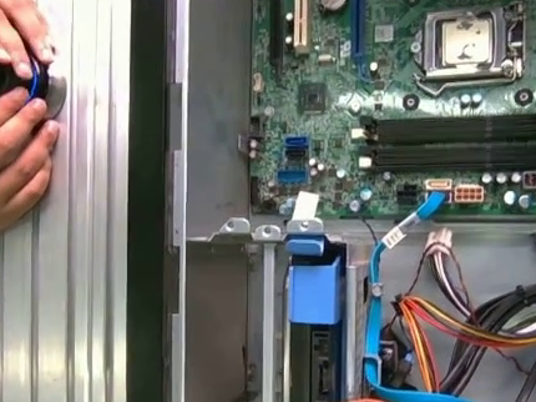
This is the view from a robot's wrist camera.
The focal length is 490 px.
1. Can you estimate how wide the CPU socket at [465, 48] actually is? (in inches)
The CPU socket at [465, 48]: about 2.0 inches.
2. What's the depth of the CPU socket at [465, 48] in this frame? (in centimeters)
It's roughly 34.0 centimeters from the lens.
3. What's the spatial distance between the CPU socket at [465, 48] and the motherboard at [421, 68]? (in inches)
That's roughly 1.2 inches.
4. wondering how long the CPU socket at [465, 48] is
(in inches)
About 2.9 inches, I think.
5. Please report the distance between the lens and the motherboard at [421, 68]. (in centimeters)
Roughly 35.0 centimeters from the viewpoint.
